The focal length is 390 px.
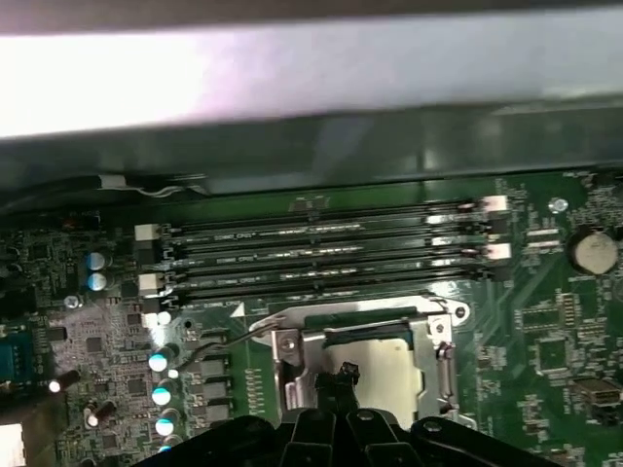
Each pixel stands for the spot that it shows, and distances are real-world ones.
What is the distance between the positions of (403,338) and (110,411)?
0.450ft

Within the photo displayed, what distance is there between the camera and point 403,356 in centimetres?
17.5

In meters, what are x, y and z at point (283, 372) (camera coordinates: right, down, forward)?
(-0.012, 0.061, 0.176)

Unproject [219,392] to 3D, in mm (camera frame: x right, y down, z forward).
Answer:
(-41, 69, 172)

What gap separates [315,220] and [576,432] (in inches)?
6.56

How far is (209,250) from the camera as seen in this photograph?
0.175m

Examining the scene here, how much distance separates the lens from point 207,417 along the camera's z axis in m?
0.172

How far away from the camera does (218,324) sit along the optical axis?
178 mm

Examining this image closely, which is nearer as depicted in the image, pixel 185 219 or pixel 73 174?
pixel 73 174

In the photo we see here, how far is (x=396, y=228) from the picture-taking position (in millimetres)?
179

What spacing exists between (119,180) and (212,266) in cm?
5.8

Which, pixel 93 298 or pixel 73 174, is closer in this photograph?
pixel 73 174

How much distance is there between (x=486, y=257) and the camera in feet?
0.556

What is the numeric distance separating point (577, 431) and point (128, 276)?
230 millimetres

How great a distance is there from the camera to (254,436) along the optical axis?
3.80 inches

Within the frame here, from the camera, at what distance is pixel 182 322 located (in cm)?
17.7

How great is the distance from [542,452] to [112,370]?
0.692 feet

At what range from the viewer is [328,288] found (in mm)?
179

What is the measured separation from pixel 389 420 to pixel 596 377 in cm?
14.4

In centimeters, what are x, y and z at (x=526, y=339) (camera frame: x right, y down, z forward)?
(10.5, 4.9, 18.6)
